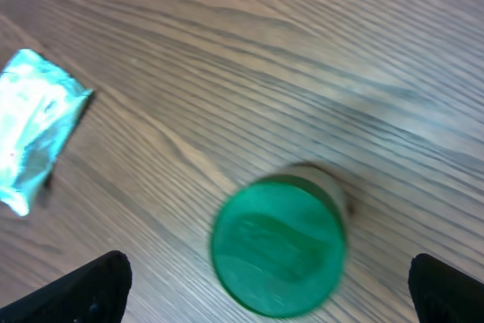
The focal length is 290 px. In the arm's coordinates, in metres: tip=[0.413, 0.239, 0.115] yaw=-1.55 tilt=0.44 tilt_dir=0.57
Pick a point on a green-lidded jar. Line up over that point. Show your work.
Green-lidded jar: at (279, 240)
Where the gripper would land: (291, 233)
Offset right in the image ≈ -0.006 m
Offset up in the image ≈ -0.004 m
Image right, in the arm's axes = (cos(yaw), sin(yaw)) = (cos(-1.55), sin(-1.55)) = (0.021, -1.000)
Image up, in the arm's axes = (-sin(yaw), cos(yaw)) = (1.000, 0.021)
Move = offset right * image right + offset up * image up = -0.006 * (0.021, -1.000) + (-0.004) * (1.000, 0.021) = (-0.004, 0.006) m
New position = tip + move = (0.413, 0.239) + (-0.004, 0.006) = (0.409, 0.245) m
Length of the move = sqrt((-0.004)^2 + 0.006^2) = 0.007 m
Lined up before moving (within 0.02 m)? 0.007 < 0.02, so yes
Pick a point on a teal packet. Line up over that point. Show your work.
Teal packet: at (38, 97)
Where the gripper would land: (291, 233)
Offset right in the image ≈ -0.233 m
Offset up in the image ≈ 0.079 m
Image right, in the arm's axes = (cos(yaw), sin(yaw)) = (cos(-1.55), sin(-1.55)) = (0.021, -1.000)
Image up, in the arm's axes = (-sin(yaw), cos(yaw)) = (1.000, 0.021)
Move = offset right * image right + offset up * image up = -0.233 * (0.021, -1.000) + 0.079 * (1.000, 0.021) = (0.074, 0.235) m
New position = tip + move = (0.413, 0.239) + (0.074, 0.235) = (0.487, 0.474) m
Length of the move = sqrt(0.074^2 + 0.235^2) = 0.246 m
Lined up before moving (within 0.02 m)? 0.246 >= 0.02, so no
